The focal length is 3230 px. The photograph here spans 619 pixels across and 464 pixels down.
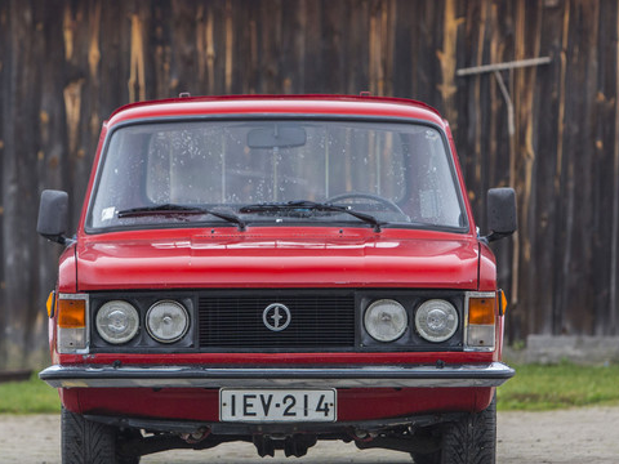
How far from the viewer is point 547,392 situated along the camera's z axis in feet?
89.6

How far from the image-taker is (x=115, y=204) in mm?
16241

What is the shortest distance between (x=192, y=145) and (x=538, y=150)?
612 inches

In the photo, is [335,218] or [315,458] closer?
[335,218]

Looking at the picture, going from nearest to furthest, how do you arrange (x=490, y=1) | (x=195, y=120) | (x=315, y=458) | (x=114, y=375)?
(x=114, y=375)
(x=195, y=120)
(x=315, y=458)
(x=490, y=1)

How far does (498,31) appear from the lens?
105ft

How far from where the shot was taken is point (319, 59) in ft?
109

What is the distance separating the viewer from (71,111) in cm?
3482

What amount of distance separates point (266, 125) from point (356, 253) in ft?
7.39

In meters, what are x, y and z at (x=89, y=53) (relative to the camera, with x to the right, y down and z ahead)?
(-2.36, -1.92, 34.69)

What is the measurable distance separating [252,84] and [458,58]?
96.5 inches

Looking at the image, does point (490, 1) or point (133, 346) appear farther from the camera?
point (490, 1)

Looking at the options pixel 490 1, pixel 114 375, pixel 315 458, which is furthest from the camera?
pixel 490 1

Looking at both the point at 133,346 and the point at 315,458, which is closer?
the point at 133,346

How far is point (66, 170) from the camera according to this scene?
114ft

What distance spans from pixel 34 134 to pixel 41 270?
147cm

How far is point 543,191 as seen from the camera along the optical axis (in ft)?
104

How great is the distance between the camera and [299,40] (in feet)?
110

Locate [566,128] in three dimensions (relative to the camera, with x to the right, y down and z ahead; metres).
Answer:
(2.52, -1.01, 31.62)

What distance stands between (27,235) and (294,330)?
20901 millimetres

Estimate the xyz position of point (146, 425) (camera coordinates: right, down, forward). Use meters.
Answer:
(-0.74, 0.88, 14.61)

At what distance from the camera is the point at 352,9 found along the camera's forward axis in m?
33.1

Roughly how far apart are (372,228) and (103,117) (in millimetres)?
19068
